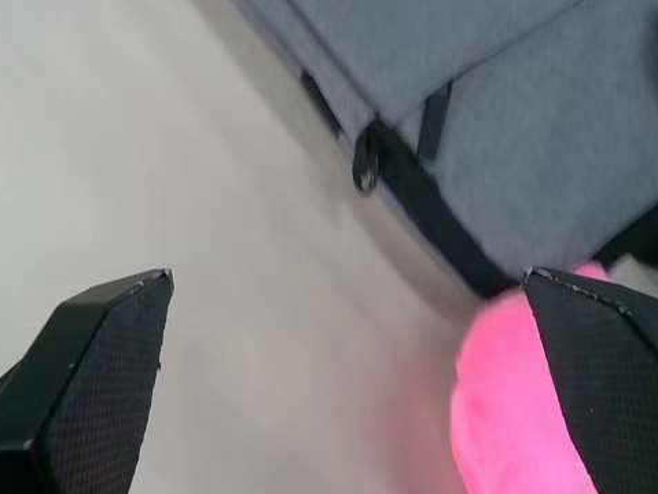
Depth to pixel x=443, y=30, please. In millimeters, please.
About 208 mm.
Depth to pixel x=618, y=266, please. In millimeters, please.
About 228 mm.
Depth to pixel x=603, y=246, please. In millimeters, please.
About 211 mm.
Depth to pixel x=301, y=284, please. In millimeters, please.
About 203 mm.
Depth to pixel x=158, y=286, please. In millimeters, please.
About 93 mm.
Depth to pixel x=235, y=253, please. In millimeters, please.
About 202 mm.
